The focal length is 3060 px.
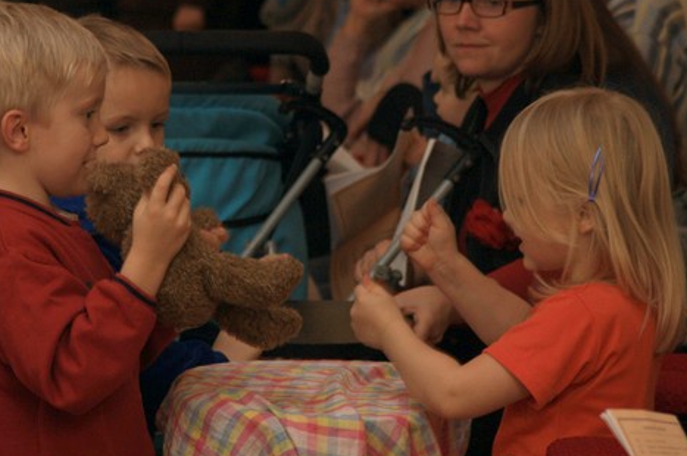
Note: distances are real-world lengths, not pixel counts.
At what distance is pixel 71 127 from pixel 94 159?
0.16 m

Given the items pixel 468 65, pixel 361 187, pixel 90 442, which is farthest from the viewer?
pixel 361 187

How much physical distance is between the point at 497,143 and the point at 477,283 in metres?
0.99

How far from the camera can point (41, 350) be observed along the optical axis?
402 centimetres

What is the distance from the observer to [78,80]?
4.35m

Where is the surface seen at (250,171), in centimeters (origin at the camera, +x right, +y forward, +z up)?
(-21, 688, 13)

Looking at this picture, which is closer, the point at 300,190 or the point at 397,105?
the point at 300,190

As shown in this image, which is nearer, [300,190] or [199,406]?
[199,406]

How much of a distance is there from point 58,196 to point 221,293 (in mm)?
302

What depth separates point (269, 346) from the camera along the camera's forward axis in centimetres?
463

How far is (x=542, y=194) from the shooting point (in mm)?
4609

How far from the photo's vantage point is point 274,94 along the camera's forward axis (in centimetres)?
730

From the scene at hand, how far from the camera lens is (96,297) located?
4087 millimetres

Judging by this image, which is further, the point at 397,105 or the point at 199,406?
the point at 397,105

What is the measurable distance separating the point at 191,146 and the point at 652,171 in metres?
2.36

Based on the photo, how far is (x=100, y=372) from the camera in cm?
404

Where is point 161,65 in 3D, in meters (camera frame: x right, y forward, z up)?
(-0.31, 5.14, 0.27)

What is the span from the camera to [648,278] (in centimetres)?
454

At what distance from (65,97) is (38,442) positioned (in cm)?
49

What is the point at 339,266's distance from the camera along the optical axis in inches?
313

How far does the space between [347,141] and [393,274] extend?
10.0 feet

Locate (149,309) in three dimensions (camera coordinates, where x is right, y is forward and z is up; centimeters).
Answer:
(-26, 414, -11)

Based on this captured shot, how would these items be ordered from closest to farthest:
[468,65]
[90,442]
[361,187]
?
[90,442], [468,65], [361,187]
